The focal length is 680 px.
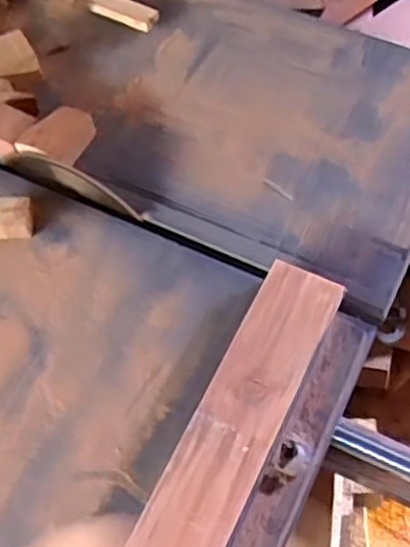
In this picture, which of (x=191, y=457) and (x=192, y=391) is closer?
(x=191, y=457)

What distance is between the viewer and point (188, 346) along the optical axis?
743 millimetres

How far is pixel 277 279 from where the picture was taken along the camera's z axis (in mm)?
731

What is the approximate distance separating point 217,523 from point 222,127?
50.1cm

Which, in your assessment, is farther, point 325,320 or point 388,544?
point 388,544

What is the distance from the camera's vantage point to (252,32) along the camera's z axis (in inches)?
37.30

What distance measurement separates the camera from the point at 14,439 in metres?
0.71

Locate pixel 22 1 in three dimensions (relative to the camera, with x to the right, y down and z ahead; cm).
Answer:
(-27.0, -40.5, 102.8)

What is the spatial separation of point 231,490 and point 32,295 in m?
0.32

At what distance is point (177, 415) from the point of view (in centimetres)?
70.3

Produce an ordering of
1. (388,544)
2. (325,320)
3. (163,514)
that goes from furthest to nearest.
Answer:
1. (388,544)
2. (325,320)
3. (163,514)

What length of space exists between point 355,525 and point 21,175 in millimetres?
746

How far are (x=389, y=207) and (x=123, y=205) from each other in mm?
324

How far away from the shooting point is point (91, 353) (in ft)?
2.46

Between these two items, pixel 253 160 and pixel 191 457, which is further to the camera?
pixel 253 160

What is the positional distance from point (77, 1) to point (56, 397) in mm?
582

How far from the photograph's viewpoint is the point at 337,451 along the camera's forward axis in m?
0.74

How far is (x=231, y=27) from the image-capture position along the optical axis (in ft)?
3.15

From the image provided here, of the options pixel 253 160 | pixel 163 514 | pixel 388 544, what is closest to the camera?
pixel 163 514

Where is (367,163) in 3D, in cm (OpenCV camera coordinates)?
(21.0, -14.2, 86.0)

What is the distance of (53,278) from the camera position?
78.9cm

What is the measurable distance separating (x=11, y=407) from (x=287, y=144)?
461mm

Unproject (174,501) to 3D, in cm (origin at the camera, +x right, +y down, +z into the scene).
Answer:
(-2.8, 20.7, 62.0)
